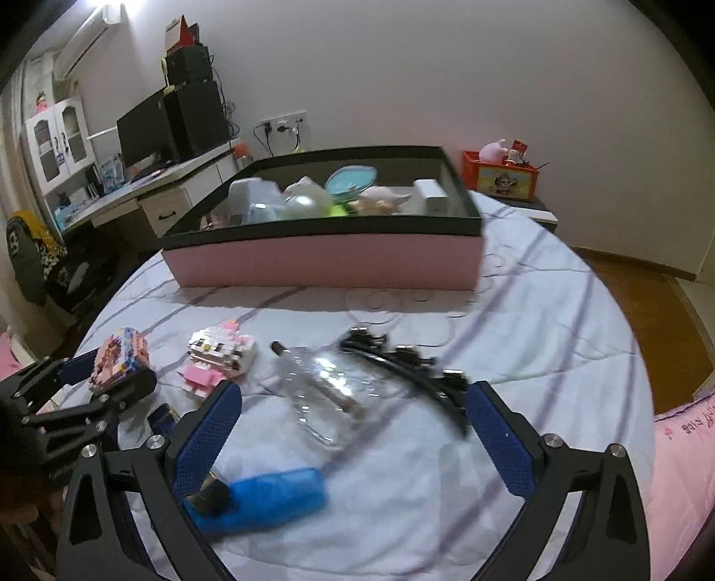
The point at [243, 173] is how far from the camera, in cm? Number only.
33.4

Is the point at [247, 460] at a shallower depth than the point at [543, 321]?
yes

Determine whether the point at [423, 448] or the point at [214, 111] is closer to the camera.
point at [423, 448]

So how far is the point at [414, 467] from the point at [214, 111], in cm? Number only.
145.4

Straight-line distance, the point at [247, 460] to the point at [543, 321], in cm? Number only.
20.3

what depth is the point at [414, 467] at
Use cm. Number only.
11.1

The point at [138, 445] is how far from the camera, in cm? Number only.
12.1

